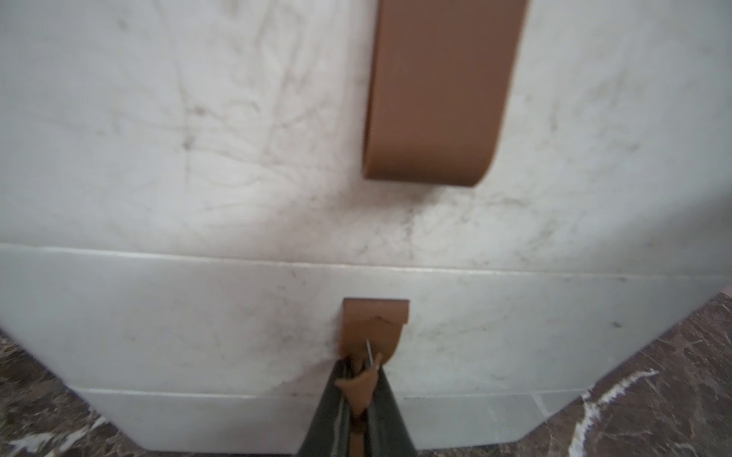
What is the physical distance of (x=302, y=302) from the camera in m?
0.072

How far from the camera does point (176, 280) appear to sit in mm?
66

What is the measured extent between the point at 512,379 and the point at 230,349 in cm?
11.3

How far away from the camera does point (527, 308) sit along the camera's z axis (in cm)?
8.0

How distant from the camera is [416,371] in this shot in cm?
9.8

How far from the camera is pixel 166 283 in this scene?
0.219ft

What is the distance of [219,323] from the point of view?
0.250 feet

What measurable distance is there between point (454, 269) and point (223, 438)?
148 millimetres

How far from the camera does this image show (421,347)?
88 millimetres

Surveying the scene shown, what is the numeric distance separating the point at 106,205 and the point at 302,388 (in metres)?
0.086

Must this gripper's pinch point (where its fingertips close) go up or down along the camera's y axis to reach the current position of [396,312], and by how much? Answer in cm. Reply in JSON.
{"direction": "up", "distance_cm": 2.8}

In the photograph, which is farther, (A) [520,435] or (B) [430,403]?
(A) [520,435]

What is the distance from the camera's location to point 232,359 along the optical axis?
0.088m

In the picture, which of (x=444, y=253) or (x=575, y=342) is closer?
(x=444, y=253)

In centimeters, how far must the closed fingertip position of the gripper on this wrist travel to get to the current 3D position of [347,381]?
2.2

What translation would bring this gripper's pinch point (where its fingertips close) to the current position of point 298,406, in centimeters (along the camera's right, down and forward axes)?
(-2.6, 2.3, 1.6)

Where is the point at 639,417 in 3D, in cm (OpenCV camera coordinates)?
(21.3, 13.4, 19.2)

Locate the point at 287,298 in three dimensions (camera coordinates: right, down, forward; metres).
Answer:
(-0.019, 0.018, 0.071)

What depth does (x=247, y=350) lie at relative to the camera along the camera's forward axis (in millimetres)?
85

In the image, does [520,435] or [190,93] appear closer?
[190,93]

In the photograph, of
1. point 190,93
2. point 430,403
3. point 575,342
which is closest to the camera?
point 190,93

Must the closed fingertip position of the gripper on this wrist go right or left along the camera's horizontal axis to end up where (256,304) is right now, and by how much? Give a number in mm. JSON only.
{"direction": "left", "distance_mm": 29}

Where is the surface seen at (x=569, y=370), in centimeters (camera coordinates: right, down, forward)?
(9.0, 5.7, 10.9)

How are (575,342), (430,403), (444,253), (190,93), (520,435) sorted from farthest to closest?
(520,435) > (430,403) > (575,342) > (444,253) > (190,93)

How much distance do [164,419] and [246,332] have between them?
0.084 m

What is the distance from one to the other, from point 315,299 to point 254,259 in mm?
19
